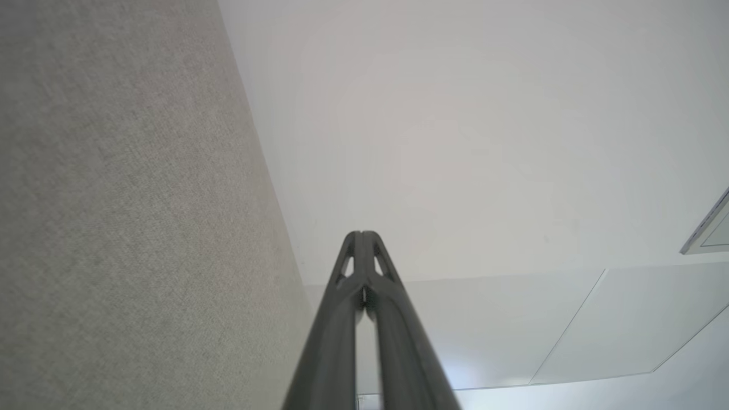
Input: Can you tell if point 164,44 is closer to the camera than point 137,303?
Output: No
Input: From where this photo was taken, how far away is point 141,377, in m?
Output: 0.162 m or so.
Input: How much distance separates the camera from point 197,111, in m?
Output: That's 0.227 m.
Input: How far does point 76,318 lie from the point of view of this shot, in m?
Output: 0.129 m from the camera.
Input: What is the distance between the camera and point 95,16, in m?
Output: Depth: 0.143 m.
Input: what is distance of point 160,77 to the camera
Give it in m.
Output: The depth is 0.190 m.
